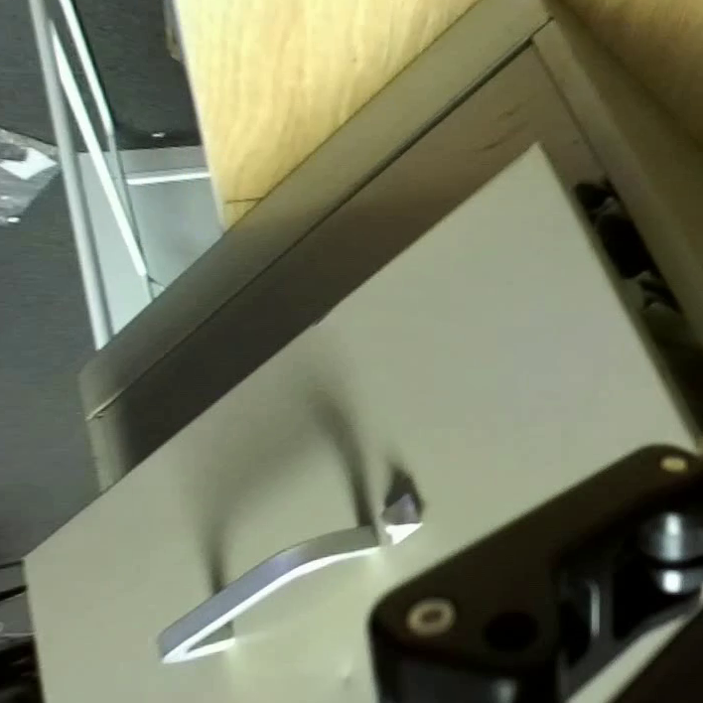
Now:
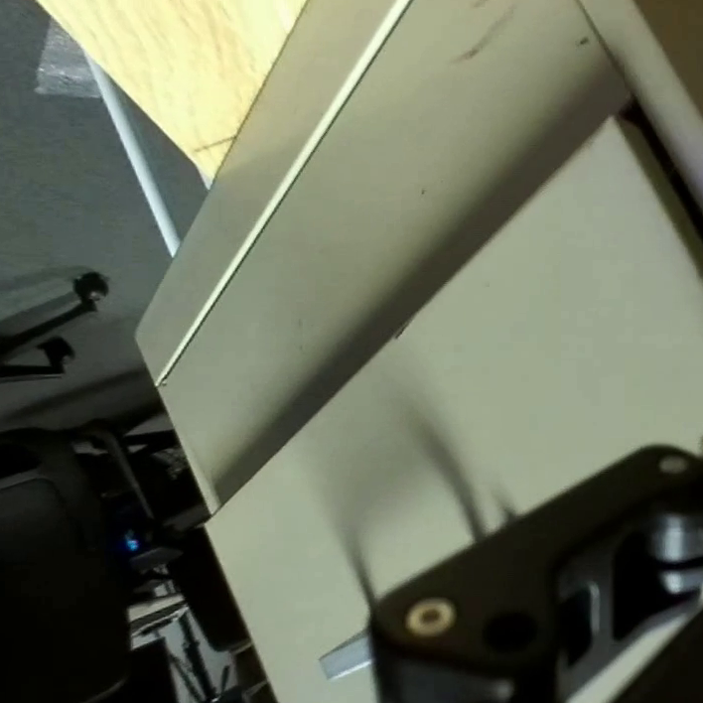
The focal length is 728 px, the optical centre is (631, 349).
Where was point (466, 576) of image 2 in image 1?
on the gripper
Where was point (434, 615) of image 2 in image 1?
on the gripper
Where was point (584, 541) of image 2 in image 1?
on the gripper
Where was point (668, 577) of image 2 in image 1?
moved
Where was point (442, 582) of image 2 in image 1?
on the gripper
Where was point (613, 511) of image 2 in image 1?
on the gripper
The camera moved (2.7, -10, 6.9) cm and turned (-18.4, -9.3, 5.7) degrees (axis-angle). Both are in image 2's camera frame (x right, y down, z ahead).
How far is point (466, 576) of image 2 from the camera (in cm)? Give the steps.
In image 1: it moves with the camera, so can't triangulate
Estimated depth ≈ 9.3 cm
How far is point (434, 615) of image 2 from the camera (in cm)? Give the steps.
In image 1: it moves with the camera, so can't triangulate
Estimated depth ≈ 8.6 cm
